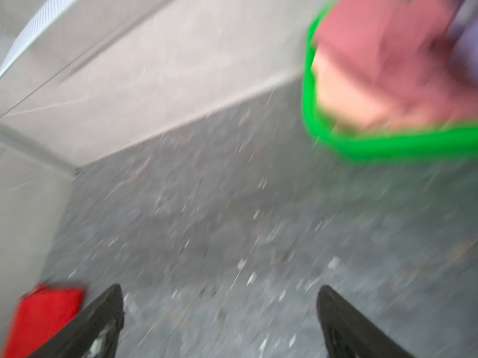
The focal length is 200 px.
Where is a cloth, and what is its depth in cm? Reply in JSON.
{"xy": [384, 38], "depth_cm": 22.7}
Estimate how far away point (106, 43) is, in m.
0.394
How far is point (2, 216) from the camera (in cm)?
56.2
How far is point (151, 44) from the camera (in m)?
0.394
